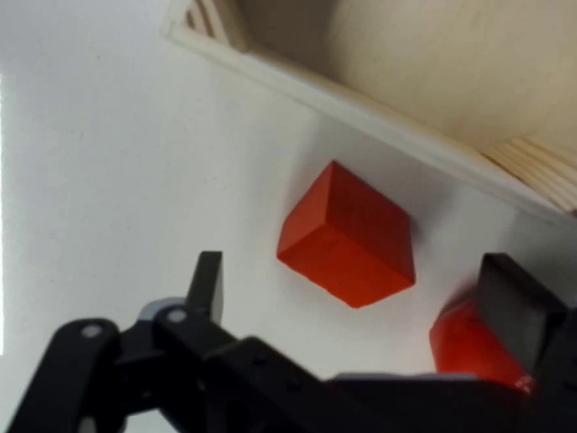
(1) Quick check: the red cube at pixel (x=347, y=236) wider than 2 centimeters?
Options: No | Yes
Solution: Yes
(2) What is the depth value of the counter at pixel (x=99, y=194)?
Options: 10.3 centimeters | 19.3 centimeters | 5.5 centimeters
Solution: 19.3 centimeters
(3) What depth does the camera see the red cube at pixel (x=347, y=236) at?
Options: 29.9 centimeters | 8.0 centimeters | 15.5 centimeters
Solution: 15.5 centimeters
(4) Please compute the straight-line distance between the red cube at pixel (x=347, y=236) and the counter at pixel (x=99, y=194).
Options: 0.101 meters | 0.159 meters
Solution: 0.101 meters
